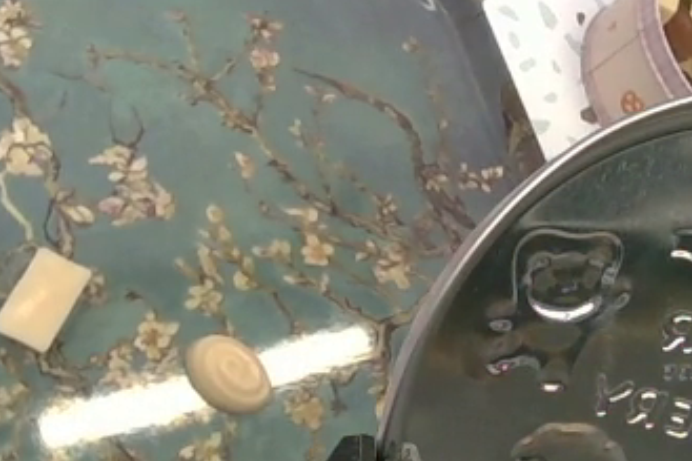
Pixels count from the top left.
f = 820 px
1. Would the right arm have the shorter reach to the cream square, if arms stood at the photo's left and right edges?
no
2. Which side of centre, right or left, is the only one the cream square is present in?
left
